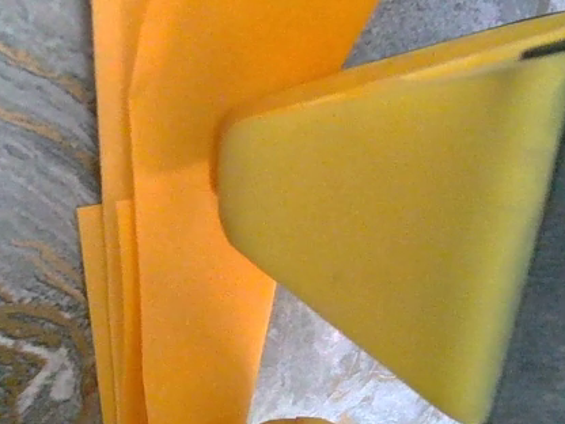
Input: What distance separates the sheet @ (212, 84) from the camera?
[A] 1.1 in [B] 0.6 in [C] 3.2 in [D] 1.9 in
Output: C
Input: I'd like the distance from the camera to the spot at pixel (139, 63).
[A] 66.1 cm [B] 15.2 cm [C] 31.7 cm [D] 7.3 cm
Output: D
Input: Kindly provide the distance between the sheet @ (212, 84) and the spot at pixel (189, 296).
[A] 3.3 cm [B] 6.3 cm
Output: A
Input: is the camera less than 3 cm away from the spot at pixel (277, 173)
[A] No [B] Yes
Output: A
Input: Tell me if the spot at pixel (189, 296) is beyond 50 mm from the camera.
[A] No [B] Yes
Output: B
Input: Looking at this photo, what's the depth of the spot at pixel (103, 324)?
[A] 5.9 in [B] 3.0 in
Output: B
